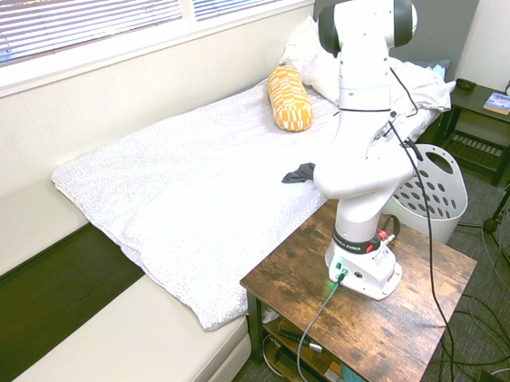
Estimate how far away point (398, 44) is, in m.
0.773
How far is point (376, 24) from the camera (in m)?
0.744
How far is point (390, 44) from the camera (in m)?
0.776
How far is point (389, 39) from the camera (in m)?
0.761
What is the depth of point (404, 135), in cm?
124.9
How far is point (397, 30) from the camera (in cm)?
74.3
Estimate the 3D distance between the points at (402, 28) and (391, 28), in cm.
2.2
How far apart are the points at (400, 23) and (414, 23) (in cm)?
3.9
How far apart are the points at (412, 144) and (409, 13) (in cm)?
59.7
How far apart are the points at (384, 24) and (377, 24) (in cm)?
1.5
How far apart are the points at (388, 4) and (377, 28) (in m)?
0.050
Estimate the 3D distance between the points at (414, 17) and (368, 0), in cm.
10.1
